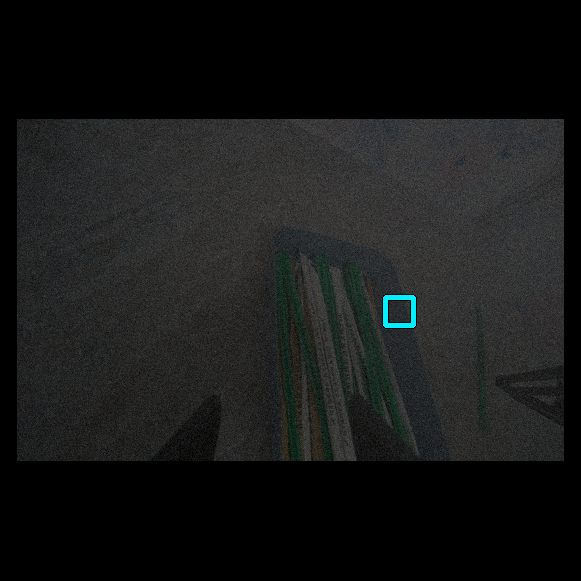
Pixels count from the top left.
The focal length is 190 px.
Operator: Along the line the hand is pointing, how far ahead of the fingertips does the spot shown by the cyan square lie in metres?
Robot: The spot shown by the cyan square lies ahead of the gripper tips, along the gripper axis, by 0.157 meters.
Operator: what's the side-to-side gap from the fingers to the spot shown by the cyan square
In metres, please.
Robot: Centering the tool tip on the spot shown by the cyan square calls for a sideways translation of 0.151 meters right.
